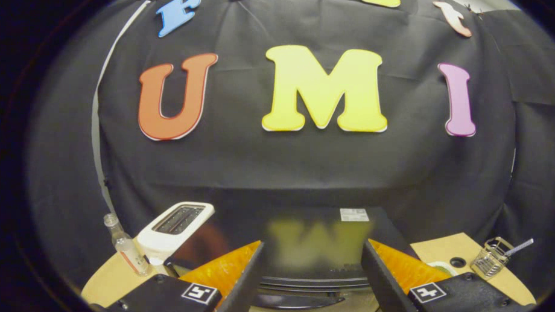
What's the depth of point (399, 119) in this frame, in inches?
The estimated depth of point (399, 119) from the camera is 18.0 in.
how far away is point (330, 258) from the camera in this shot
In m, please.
Looking through the camera, point (330, 258) is about 0.192 m away.
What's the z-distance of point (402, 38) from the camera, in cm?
The camera sees point (402, 38) at a depth of 43.2 cm.
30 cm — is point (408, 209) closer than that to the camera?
No
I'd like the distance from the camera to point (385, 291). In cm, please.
Point (385, 291) is at a depth of 6.6 cm.
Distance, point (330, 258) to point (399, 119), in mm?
As the crow flies, point (330, 258) to point (399, 119) is 465 mm.
